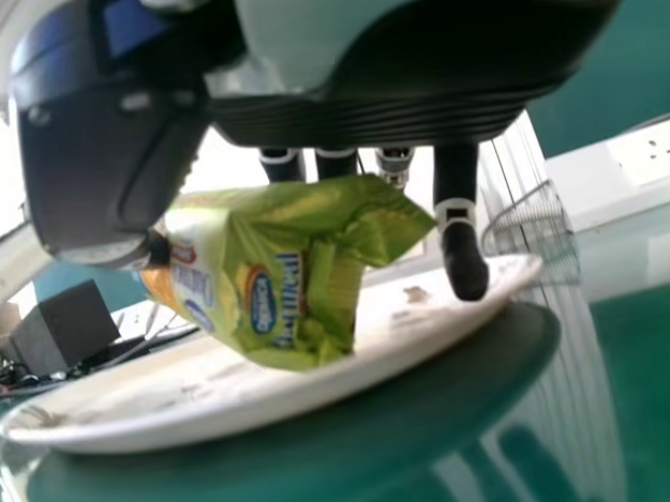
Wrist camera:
What is the distance between the camera and the spot at pixel (65, 438)? (in cm) Reply in plain English.
Answer:
The z-distance from the camera to the spot at pixel (65, 438) is 8.8 cm.
Please tell me the depth of the spot at pixel (516, 211) as seen from the camera. (in cm) Reply in plain English.
Answer:
Judging by eye, the spot at pixel (516, 211) is 48.3 cm from the camera.
The spot at pixel (93, 416) or the spot at pixel (129, 438): which one is farther away from the camera? Reply in plain English.
Answer:
Between the spot at pixel (93, 416) and the spot at pixel (129, 438), the more distant from the lens is the spot at pixel (93, 416).
i need the depth for the spot at pixel (532, 217)
(in cm) Reply in plain English.
Answer:
The z-distance from the camera to the spot at pixel (532, 217) is 47.2 cm.
In this picture, how far from the camera is the spot at pixel (636, 221)? (in cm) Reply in plain English.
Answer:
Along the camera's viewing axis, the spot at pixel (636, 221) is 32.7 cm out.
Give the depth of the spot at pixel (551, 105) relative to the camera. (in cm) Reply in plain English.
Answer:
From the lens, the spot at pixel (551, 105) is about 49.0 cm away.
